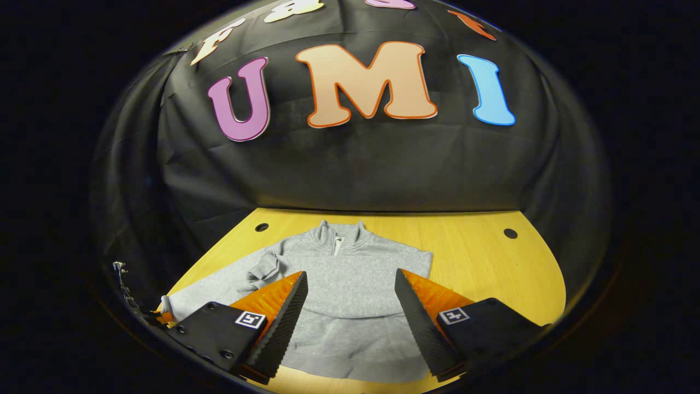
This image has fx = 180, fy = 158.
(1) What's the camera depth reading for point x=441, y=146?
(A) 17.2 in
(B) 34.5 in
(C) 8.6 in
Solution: A
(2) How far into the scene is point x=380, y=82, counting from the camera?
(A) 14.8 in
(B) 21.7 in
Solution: A
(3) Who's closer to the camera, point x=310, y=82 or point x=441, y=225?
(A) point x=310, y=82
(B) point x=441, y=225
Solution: A
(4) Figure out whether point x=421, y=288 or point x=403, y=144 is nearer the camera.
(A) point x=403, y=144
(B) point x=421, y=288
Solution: B
